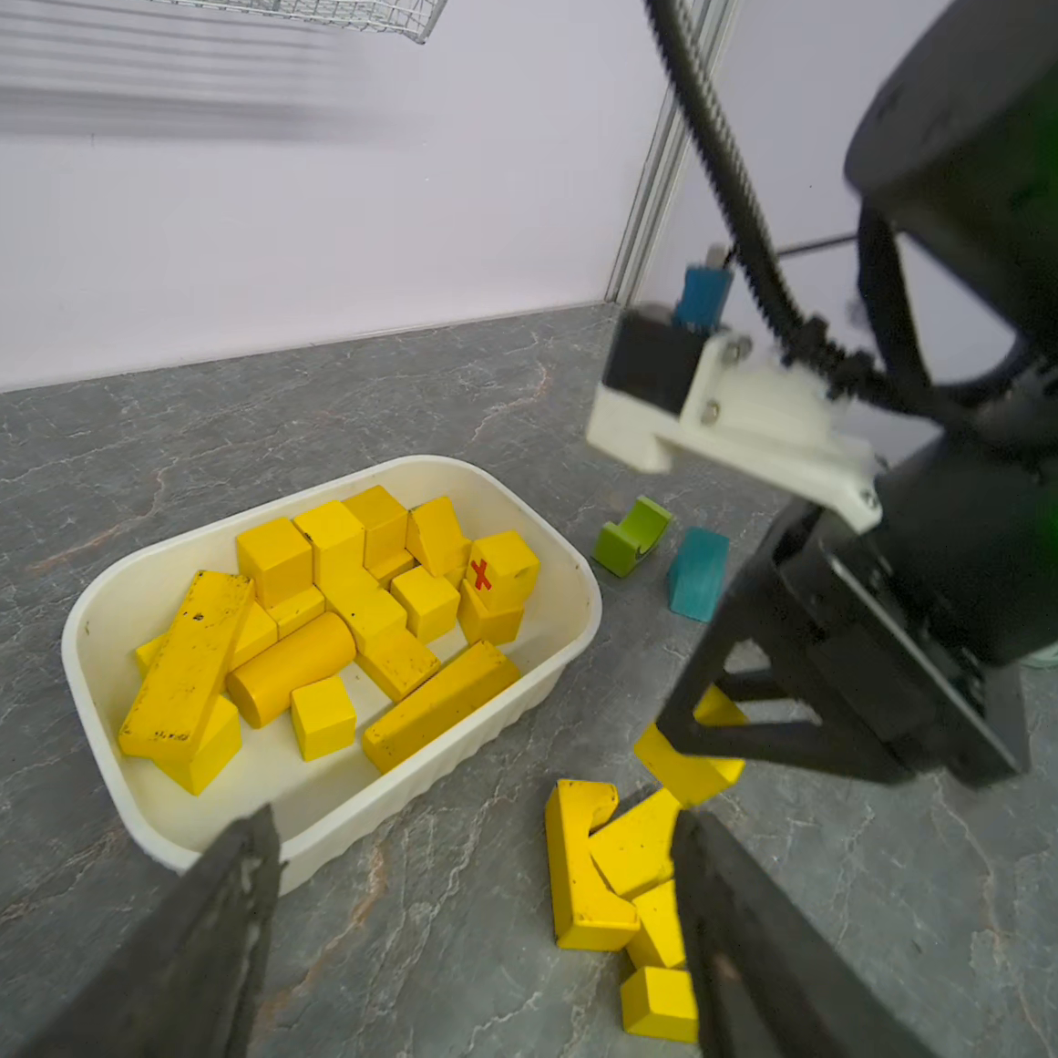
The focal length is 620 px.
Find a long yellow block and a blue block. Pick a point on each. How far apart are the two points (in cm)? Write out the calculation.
Long yellow block: at (175, 699), depth ≈ 27.0 cm
Blue block: at (698, 570), depth ≈ 42.5 cm
Gap across the image ≈ 29.2 cm
Depth gap = 42.5 - 27.0 = 15.5 cm
Distance = √(gap across the image² + depth gap²) = √(29.2² + 15.5²) = 33.1 cm
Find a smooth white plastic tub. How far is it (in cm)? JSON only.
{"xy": [297, 786], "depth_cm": 29.6}
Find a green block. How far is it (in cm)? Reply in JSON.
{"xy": [625, 539], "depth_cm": 43.5}
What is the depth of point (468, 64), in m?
0.601
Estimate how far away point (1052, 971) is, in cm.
29.3
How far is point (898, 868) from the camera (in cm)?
31.7
